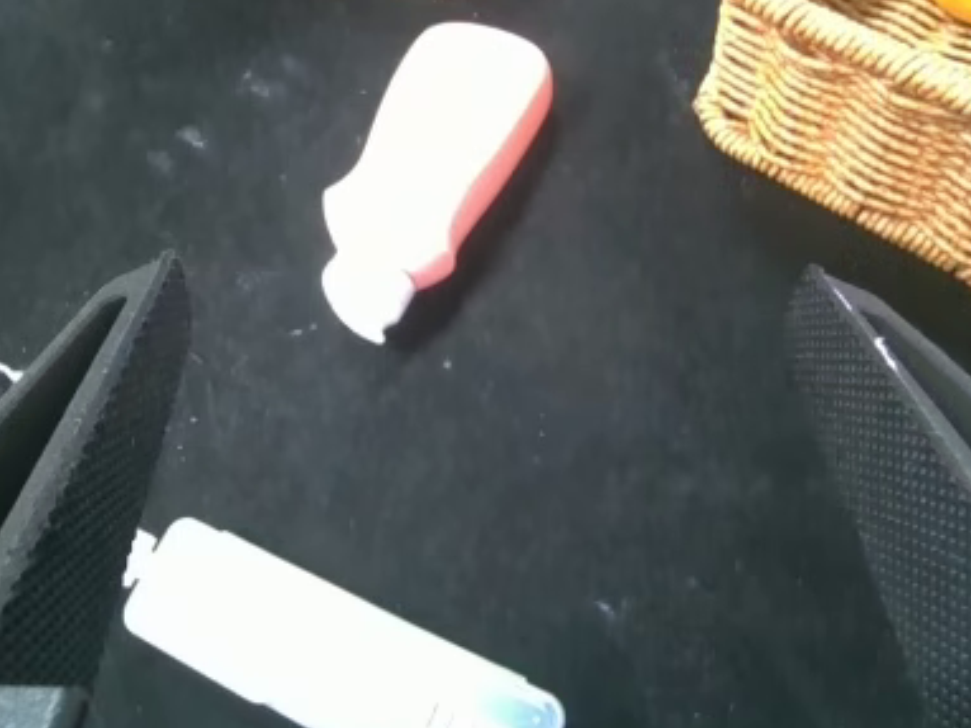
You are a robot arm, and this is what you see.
Q1. Do you know how wide the pink squeeze tube is in inches?
A1. Around 1.9 in

Q2. Estimate the actual length of the pink squeeze tube. (in inches)
A2. Around 4.5 in

Q3. Could you estimate how far the pink squeeze tube is from the camera in inches?
A3. Around 11.0 in

